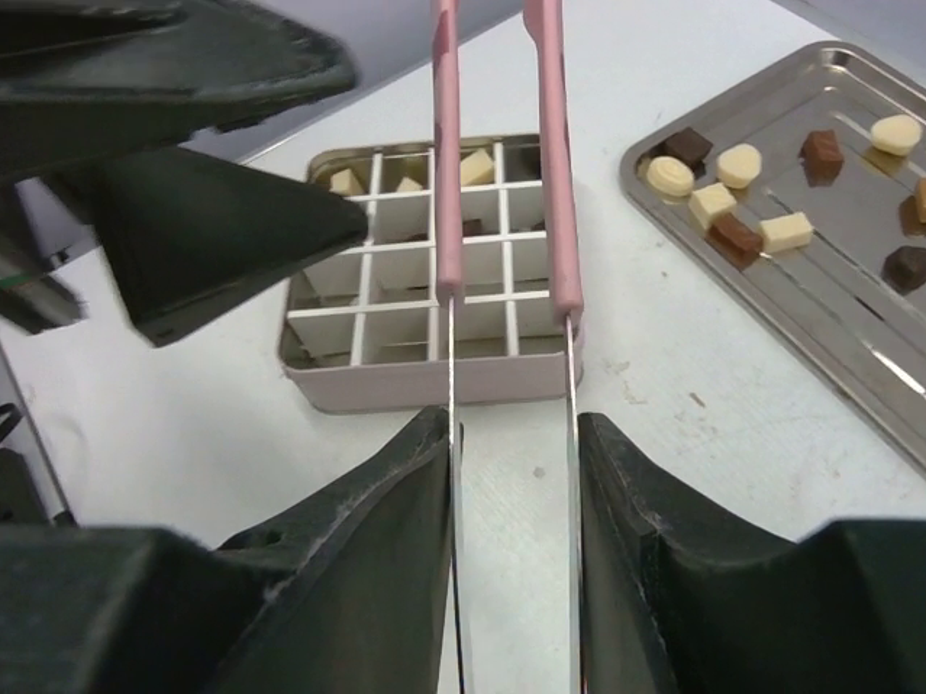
Prompt: If the gripper moves 110 mm in the direction it points, is it still short of the dark chunk near (912, 262), or not? (Y/N)
Response: Y.

Prompt: What lateral offset do the fingertips have to make up to be aligned with the dark chunk near (912, 262)?
Response: Approximately 264 mm to the right.

Prompt: Is 600 mm more than the distance from the fingertips to the brown chunk near (822, 157)? (Y/N)
Response: Y.

